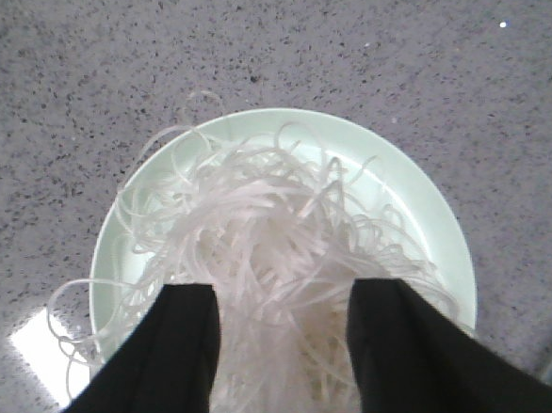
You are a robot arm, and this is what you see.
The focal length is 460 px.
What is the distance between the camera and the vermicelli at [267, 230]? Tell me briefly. Approximately 20.0 centimeters.
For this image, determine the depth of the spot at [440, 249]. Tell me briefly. Somewhere near 24.2 centimeters.
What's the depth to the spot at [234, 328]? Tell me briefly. Estimated at 17.0 centimeters.
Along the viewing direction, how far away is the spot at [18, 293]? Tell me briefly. 22.7 centimeters or so.
